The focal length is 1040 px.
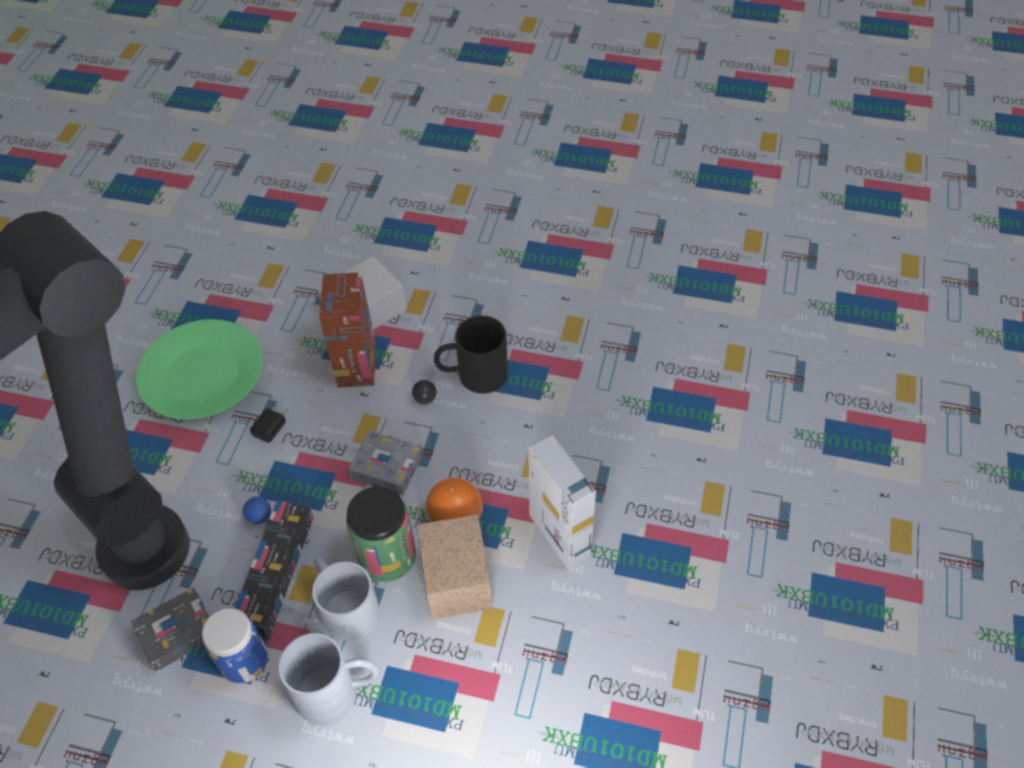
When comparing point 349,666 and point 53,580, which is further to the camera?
point 53,580

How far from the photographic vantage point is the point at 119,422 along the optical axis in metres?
1.240

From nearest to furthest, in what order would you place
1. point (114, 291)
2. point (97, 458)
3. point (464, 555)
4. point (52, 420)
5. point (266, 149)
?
point (114, 291), point (97, 458), point (464, 555), point (52, 420), point (266, 149)

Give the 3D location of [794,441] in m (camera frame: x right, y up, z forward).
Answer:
(0.425, -0.086, 1.560)

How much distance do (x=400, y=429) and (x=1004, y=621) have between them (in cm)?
88.8

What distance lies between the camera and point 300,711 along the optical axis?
1305 mm

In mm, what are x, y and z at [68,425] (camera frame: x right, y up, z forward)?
(-515, -48, 1205)

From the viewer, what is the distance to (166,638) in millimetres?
1368

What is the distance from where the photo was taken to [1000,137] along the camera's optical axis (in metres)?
1.952

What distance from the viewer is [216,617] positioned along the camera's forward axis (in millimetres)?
1301

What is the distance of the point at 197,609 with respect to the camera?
139.1cm

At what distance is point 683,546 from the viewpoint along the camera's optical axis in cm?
146.0

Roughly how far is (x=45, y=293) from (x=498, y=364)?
71.1 centimetres

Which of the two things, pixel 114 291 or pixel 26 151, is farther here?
pixel 26 151

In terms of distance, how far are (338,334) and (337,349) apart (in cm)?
3.6

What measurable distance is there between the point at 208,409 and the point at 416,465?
343 millimetres

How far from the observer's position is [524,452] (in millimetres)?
1560
